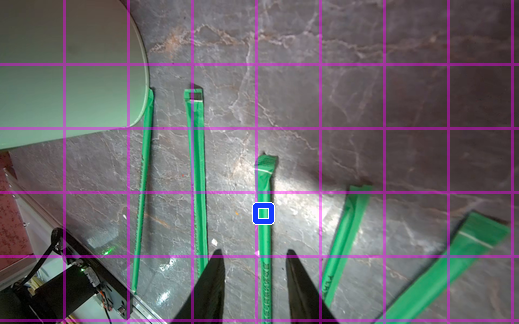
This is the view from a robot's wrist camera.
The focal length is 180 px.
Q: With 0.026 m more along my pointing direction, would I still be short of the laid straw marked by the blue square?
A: yes
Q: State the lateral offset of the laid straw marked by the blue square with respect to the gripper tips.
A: 0.004 m right
